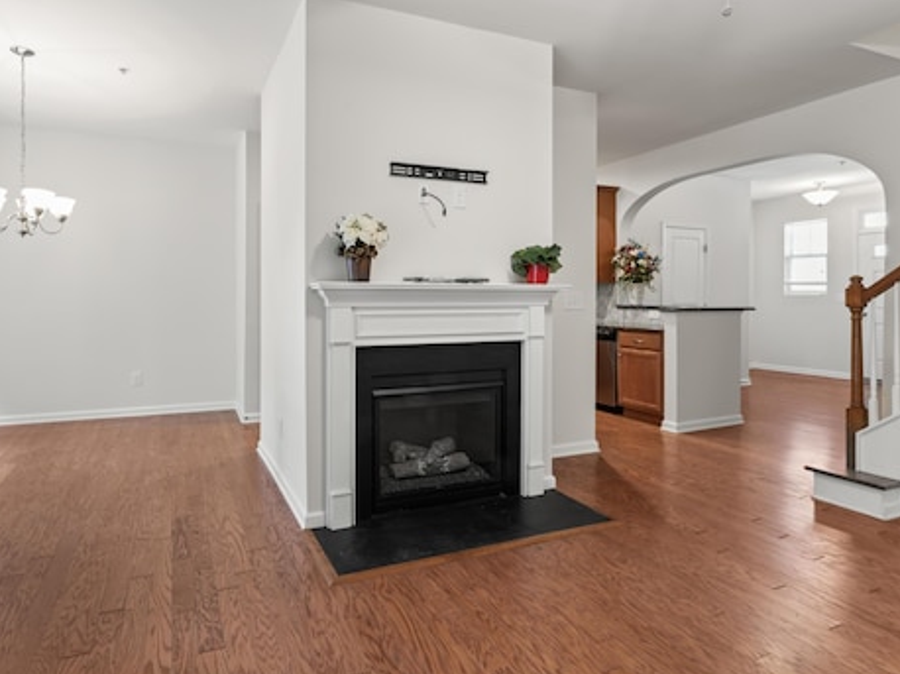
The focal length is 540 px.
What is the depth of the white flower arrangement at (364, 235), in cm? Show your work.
Edges: (332, 234), (389, 234)
Physical span: about 29.2 cm
Span in pixels = 389 - 332 = 57 px
Depth = focal length * physical span / span in pixels = 540 * 29.2 / 57 = 276.6 cm
